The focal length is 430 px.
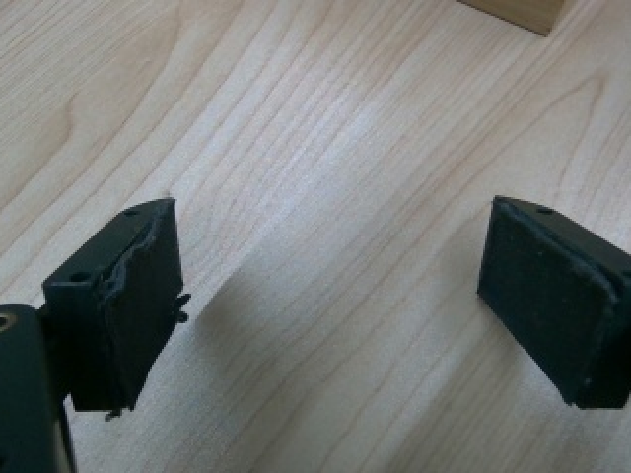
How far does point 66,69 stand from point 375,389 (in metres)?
0.147

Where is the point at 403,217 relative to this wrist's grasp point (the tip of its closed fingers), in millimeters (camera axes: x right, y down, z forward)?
(17, -7, 1)

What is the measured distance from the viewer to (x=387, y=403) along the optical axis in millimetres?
96

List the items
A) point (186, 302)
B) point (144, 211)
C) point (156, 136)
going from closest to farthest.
point (144, 211) < point (186, 302) < point (156, 136)

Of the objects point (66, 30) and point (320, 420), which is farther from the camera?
point (66, 30)

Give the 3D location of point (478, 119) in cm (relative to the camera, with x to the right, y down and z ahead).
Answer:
(4.6, -3.3, 12.2)

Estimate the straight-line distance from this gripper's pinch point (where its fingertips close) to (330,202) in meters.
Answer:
0.013

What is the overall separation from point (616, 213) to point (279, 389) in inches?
3.65

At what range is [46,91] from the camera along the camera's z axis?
14.4 centimetres

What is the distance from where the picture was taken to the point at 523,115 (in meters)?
0.121

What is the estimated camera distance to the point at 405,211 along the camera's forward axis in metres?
0.113

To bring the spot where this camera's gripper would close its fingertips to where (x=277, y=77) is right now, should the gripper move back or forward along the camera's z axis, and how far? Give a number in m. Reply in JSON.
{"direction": "forward", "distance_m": 0.024}

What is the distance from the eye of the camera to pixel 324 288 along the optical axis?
4.23 inches

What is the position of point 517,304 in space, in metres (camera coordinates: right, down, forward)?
(0.039, 0.013, 0.084)

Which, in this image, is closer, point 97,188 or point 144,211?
point 144,211

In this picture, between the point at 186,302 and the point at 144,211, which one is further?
the point at 186,302

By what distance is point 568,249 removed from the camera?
0.072 m

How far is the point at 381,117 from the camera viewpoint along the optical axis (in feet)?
0.412

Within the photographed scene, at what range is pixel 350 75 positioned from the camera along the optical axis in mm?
133

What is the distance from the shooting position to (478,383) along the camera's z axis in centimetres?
9.5

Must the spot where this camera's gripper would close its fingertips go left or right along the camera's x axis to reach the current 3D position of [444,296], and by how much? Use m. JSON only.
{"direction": "right", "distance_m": 0.025}

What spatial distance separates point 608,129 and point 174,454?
137 millimetres

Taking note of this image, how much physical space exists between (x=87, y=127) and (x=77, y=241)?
41mm

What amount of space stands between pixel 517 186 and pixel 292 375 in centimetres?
7.5

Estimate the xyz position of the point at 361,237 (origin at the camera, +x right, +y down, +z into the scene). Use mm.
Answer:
(12, 0, 112)

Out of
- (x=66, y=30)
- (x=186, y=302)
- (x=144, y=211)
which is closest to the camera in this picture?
(x=144, y=211)

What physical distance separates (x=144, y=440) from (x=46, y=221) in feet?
0.232
